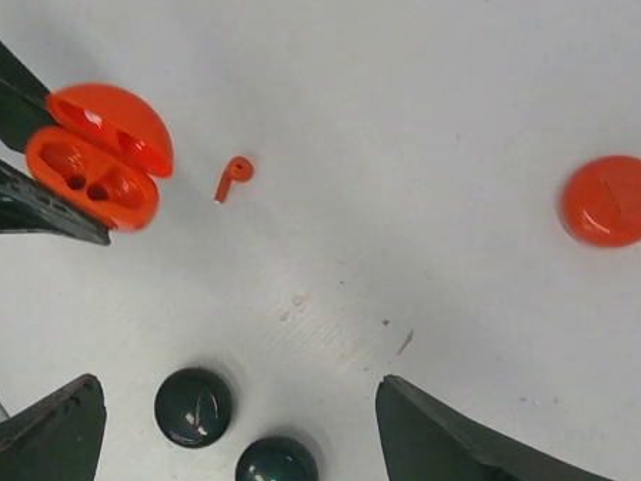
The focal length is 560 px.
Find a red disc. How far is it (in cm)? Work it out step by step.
Position in the image: (617, 197)
Opposite edges: (615, 156), (615, 246)
Span in the image = 246 - 156 = 90 px
Actual span ≈ 4.7 cm
Depth = focal length * actual span / span in the image = 560 * 4.7 / 90 = 29.2 cm
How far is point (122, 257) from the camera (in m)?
0.37
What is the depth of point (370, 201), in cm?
33.4
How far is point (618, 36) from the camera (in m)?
0.31
